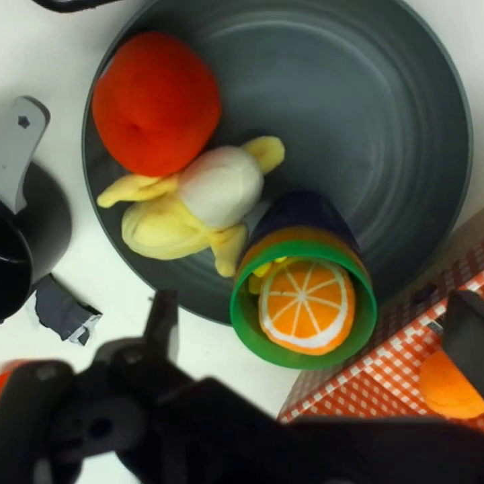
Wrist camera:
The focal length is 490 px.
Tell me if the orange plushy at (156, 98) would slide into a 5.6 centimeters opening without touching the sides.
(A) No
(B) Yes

(A) No

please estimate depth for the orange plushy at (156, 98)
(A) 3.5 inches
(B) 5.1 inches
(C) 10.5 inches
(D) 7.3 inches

(C) 10.5 inches

